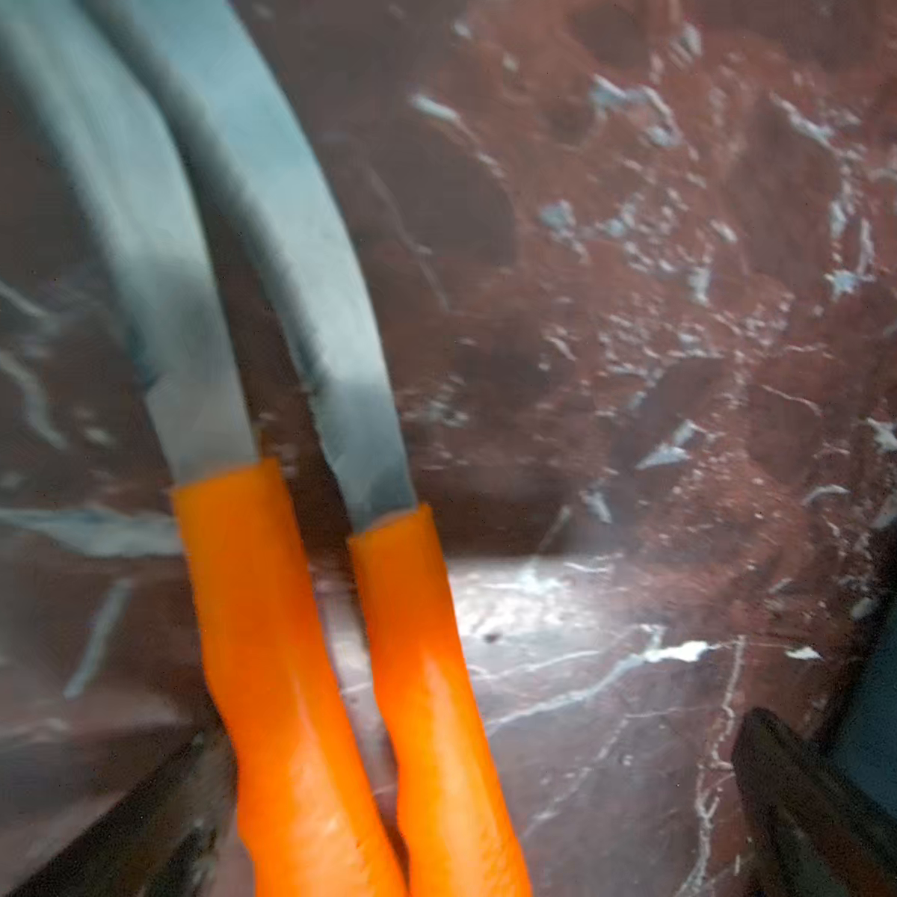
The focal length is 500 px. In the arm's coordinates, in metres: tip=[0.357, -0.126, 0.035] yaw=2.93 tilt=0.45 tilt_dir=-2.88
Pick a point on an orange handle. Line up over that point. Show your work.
Orange handle: at (309, 824)
Where the gripper would land: (488, 726)
Error right in the image: about -0.034 m
Error up in the image: about -0.005 m
Image right, in the arm's axes = (cos(yaw), sin(yaw)) = (cos(2.93), sin(2.93)) = (-0.978, 0.210)
Image up, in the arm's axes = (-sin(yaw), cos(yaw)) = (-0.210, -0.978)
Move = error right * image right + error up * image up = -0.034 * (-0.978, 0.210) + (-0.005) * (-0.210, -0.978) = (0.034, -0.002) m
New position = tip + move = (0.357, -0.126) + (0.034, -0.002) = (0.391, -0.128) m
Distance to move = sqrt(0.034^2 + (-0.002)^2) = 0.034 m
Lined up before moving (within 0.02 m)? 0.034 >= 0.02, so no
